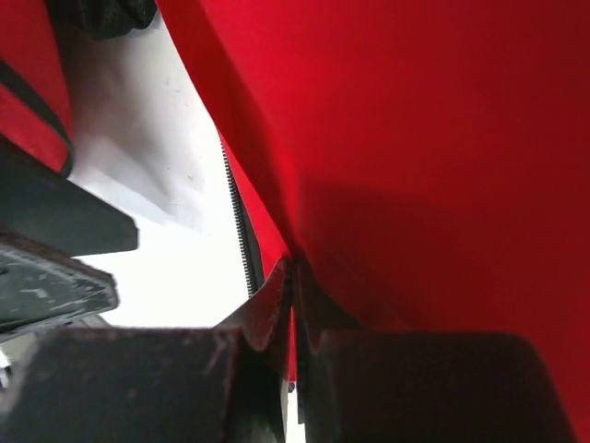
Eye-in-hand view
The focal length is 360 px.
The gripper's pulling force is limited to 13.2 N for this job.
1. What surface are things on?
A plain white surface.
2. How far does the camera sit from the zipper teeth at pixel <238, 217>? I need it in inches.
About 6.5 in from the camera.
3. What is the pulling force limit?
The pulling force limit is 13.2 N.
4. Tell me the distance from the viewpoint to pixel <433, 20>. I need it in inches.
3.8 in or so.
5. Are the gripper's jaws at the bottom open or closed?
The jaws are closed or nearly closed, with their tips close together.
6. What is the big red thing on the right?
It is a piece of red fabric.
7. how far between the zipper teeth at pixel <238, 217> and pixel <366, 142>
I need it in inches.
2.9 in
